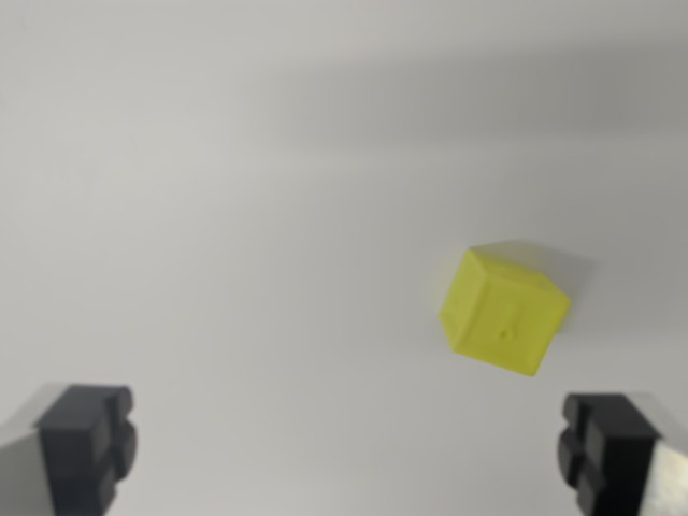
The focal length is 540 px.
<question>Tell me if the yellow cube located at x=503, y=312 is nearer to the camera than 64 centimetres. (yes/no)</question>
<answer>yes</answer>
<question>Depth to the spot at x=664, y=272, please. Use cm.</question>
<answer>37 centimetres</answer>
<question>Determine whether the spot at x=363, y=478 is positioned farther from the camera than the spot at x=602, y=109. (yes/no)</question>
<answer>yes</answer>
<question>Tell me the distance from the viewpoint to the spot at x=101, y=361. Use cm.</question>
<answer>39 centimetres</answer>
